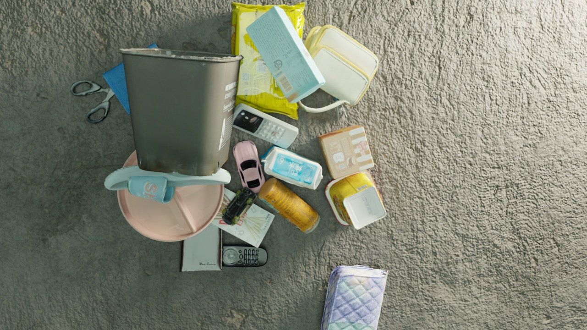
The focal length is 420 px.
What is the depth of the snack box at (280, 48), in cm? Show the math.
Edges: (262, 14), (309, 95)
Physical size ≈ 18.3 cm
Size in pixels = √((309 − 262)² + (95 − 14)²) = 94 px
Distance from the camera = focal length × physical size ÷ size in pixels = 420 × 18.3 ÷ 94 = 81.8 cm
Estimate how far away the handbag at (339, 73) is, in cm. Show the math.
Edges: (325, 25), (325, 111)
Physical size ≈ 18.2 cm
Size in pixels = 111 − 25 = 86 px
Distance from the camera = focal length × physical size ÷ size in pixels = 420 × 18.2 ÷ 86 = 88.9 cm
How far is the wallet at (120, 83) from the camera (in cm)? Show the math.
Edges: (104, 79), (157, 46)
Physical size ≈ 13.3 cm
Size in pixels = √((157 − 104)² + (79 − 46)²) = 62 px
Distance from the camera = focal length × physical size ÷ size in pixels = 420 × 13.3 ÷ 62 = 90.1 cm
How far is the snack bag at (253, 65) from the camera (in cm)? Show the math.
Edges: (267, 5), (267, 112)
Physical size ≈ 23.0 cm
Size in pixels = 112 − 5 = 107 px
Distance from the camera = focal length × physical size ÷ size in pixels = 420 × 23.0 ÷ 107 = 90.3 cm
